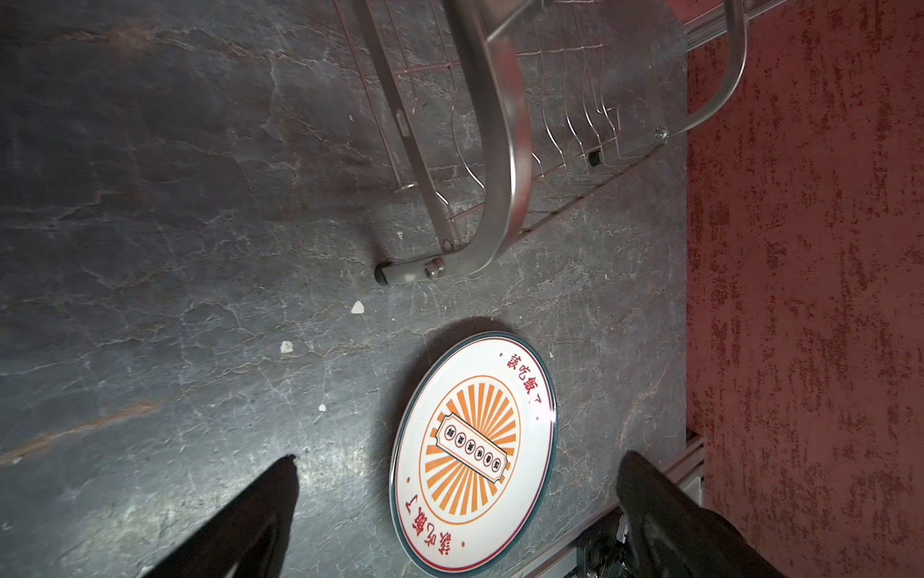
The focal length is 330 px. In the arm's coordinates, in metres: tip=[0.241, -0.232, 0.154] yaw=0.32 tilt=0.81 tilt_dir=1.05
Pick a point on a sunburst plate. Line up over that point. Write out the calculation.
Sunburst plate: at (472, 450)
Going straight down, the gripper lands at: (321, 378)
Error right in the picture ≈ 0.123 m
Error up in the picture ≈ -0.073 m
Picture right, in the arm's axes = (cos(yaw), sin(yaw)) = (cos(0.32), sin(0.32)) = (0.949, 0.315)
Picture up, in the arm's axes = (-sin(yaw), cos(yaw)) = (-0.315, 0.949)
Move = error right × picture right + error up × picture up = 0.123 × (0.949, 0.315) + (-0.073) × (-0.315, 0.949) = (0.140, -0.031) m
Target = tip + move = (0.241, -0.232) + (0.140, -0.031) = (0.381, -0.263) m
Distance to move = √(0.140² + (-0.031)²) = 0.143 m
Lined up before the move (within 0.02 m)? 0.143 ≥ 0.02, so no
